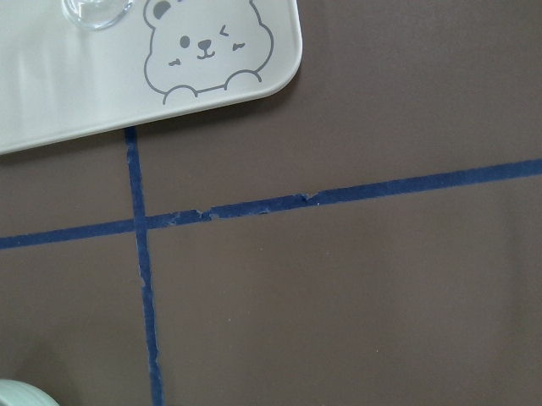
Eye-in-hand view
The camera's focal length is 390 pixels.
In camera coordinates, point <293, 41> has a depth of 0.279 m.
Point <259, 213> and point <293, 41> sit about 0.125 m from each other.
The distance between the lens and point <259, 213> is 0.283 m.
From where the picture was taken, point <350, 51> is about 0.273 m away.
Point <96, 288> appears at a camera distance of 0.310 m.
The camera depth at point <83, 241> is 0.315 m.
The straight-line distance between point <96, 288> and point <350, 51> is 0.263 m.
Point <261, 337> lies at roughly 0.279 m from the camera.
